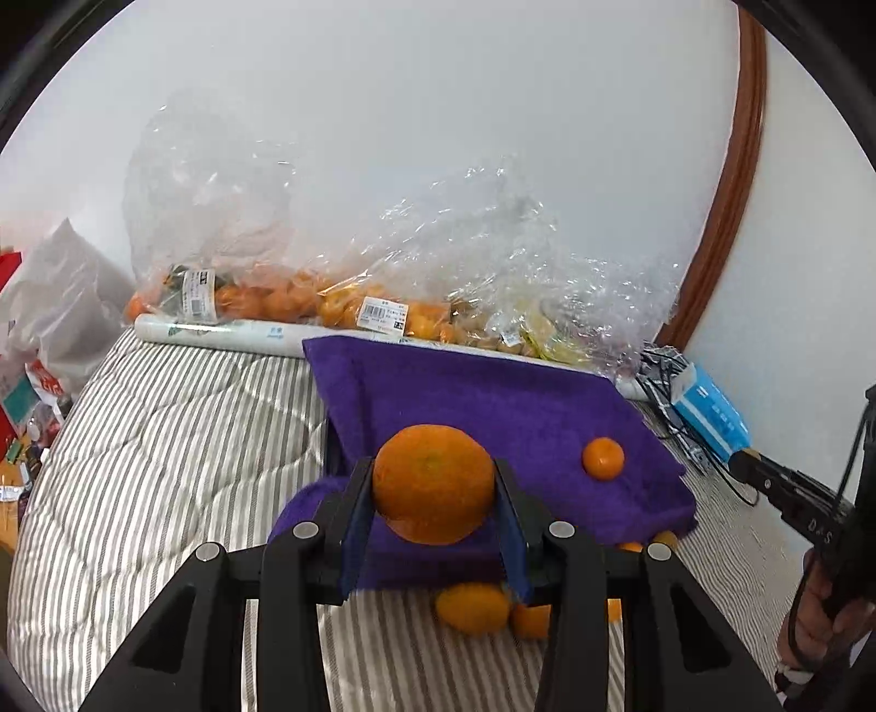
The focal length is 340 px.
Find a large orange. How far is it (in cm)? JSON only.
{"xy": [433, 485], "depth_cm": 9.5}
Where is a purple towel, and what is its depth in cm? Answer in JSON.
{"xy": [534, 416], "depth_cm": 34.1}
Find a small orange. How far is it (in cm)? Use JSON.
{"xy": [603, 455], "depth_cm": 27.7}
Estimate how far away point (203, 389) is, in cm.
25.2
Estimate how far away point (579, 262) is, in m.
0.401
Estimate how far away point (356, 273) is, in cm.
37.7
